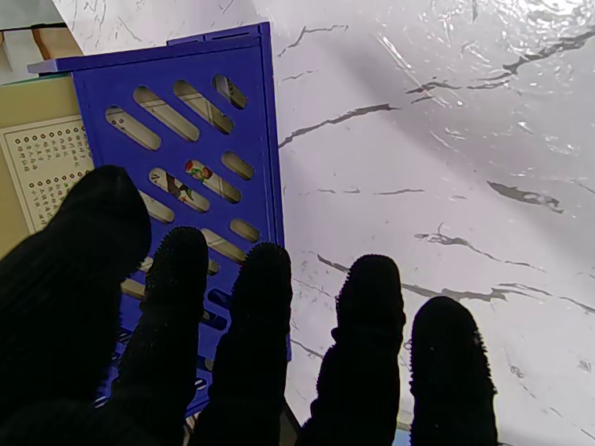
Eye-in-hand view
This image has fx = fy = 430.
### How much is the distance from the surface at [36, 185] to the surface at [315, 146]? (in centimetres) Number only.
16.0

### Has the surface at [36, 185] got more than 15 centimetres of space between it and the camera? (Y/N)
Y

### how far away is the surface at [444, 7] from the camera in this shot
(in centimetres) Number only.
17.6

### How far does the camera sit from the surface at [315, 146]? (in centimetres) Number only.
26.1

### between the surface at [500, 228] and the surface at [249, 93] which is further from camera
surface at [249, 93]

